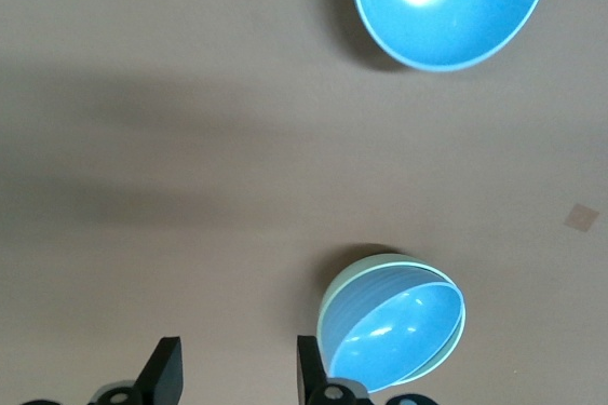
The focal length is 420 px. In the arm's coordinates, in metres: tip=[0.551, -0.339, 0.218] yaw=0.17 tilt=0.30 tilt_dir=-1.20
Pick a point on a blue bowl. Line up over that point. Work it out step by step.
Blue bowl: at (400, 333)
Spot straight below the gripper: (238, 177)
Offset right in the image ≈ 0.146 m
Offset up in the image ≈ -0.147 m
Image right, in the arm's axes = (cos(yaw), sin(yaw)) = (cos(0.17), sin(0.17)) = (0.986, 0.169)
Image up, in the arm's axes = (-sin(yaw), cos(yaw)) = (-0.169, 0.986)
Move = offset right × image right + offset up × image up = 0.146 × (0.986, 0.169) + (-0.147) × (-0.169, 0.986) = (0.169, -0.120) m
New position = tip + move = (0.551, -0.339) + (0.169, -0.120) = (0.720, -0.459) m
Distance to move = √(0.169² + (-0.120)²) = 0.207 m
Lined up to begin with (within 0.02 m)? 0.207 ≥ 0.02, so no
